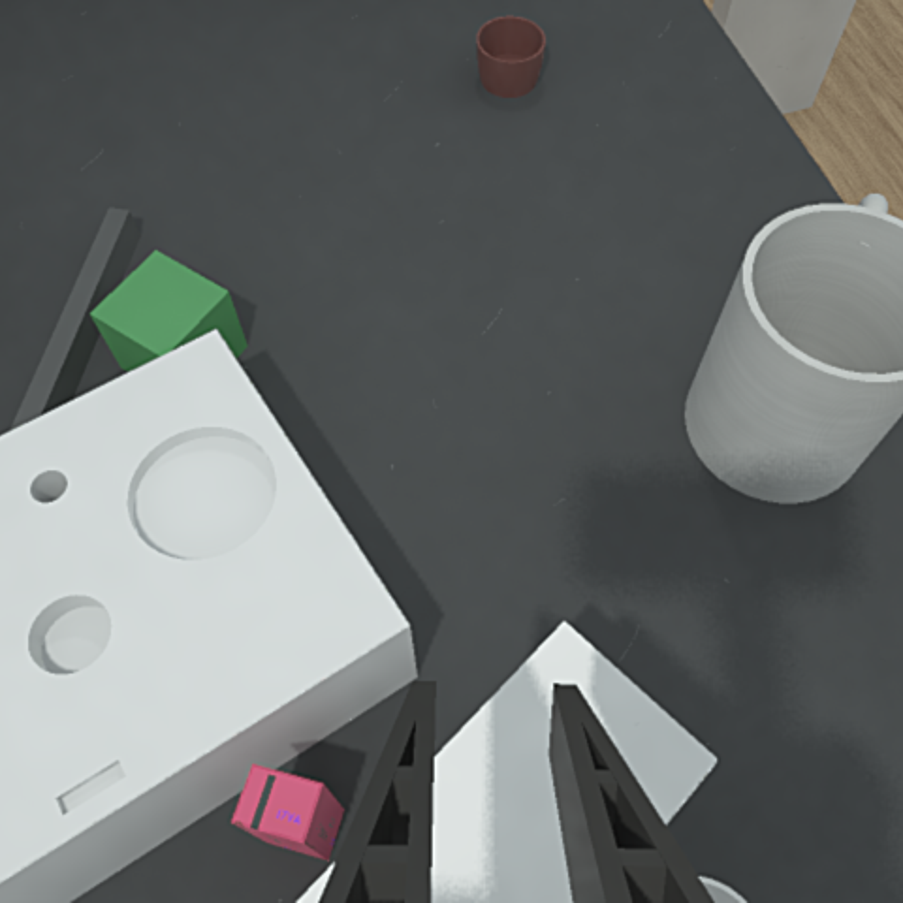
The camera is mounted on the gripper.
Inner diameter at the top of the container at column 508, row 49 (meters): 0.033 meters
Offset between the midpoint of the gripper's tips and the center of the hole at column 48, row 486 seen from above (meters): 0.175 meters
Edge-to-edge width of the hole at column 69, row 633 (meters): 0.025 meters
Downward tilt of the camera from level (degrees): 62 degrees
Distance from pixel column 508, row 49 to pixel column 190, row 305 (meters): 0.238 meters
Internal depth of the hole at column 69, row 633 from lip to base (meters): 0.011 meters
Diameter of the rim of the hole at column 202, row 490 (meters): 0.049 meters
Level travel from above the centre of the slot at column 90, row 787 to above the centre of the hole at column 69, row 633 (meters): 0.047 meters
